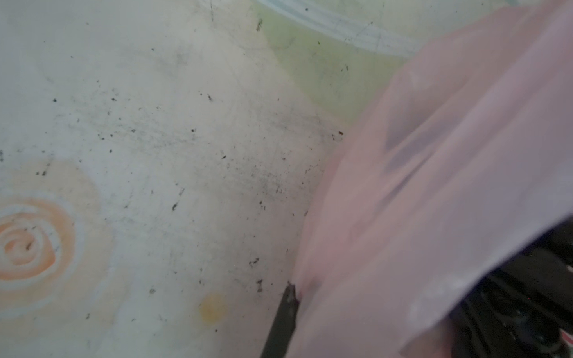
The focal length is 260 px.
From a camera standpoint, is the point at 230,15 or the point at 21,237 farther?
the point at 230,15

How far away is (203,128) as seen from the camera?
0.14m

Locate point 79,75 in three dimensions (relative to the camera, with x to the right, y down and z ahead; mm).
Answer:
(-101, -48, 134)

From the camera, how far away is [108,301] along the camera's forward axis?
0.13 metres

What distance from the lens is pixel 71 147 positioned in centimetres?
13.0

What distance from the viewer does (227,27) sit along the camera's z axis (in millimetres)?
150

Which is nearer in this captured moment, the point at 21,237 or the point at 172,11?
the point at 21,237

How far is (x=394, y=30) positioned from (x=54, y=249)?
0.22 meters

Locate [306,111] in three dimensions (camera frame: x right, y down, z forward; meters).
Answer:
(0.012, -0.038, 0.154)

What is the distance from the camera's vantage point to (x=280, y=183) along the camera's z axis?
147 mm

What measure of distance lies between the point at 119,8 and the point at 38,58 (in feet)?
0.14

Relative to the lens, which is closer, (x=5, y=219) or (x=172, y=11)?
(x=5, y=219)

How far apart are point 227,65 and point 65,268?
0.380ft

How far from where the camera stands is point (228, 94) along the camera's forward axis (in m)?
0.15

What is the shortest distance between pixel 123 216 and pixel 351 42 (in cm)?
15.9

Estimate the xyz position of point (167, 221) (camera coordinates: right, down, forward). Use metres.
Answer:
(-0.057, 0.018, 0.135)

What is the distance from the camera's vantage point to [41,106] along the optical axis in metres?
0.13

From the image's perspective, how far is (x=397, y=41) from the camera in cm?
17.2

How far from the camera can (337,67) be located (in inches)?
6.34

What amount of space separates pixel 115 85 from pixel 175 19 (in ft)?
0.15
